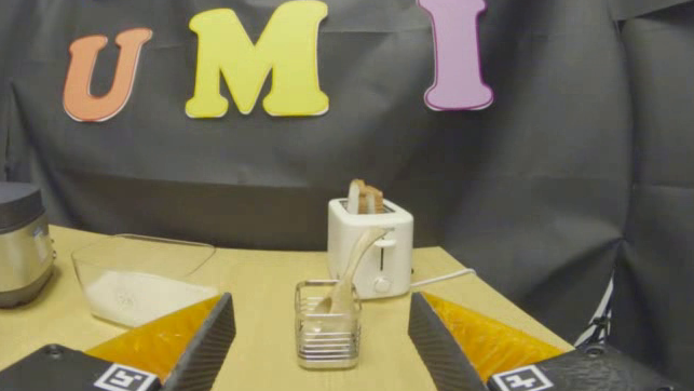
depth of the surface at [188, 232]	33.5in.
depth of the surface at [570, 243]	27.6in.
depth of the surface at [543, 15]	25.6in.
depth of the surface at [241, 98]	30.6in.
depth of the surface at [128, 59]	30.9in.
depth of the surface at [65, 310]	16.3in.
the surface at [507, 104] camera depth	28.3in.
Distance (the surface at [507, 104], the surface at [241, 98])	24.2in.
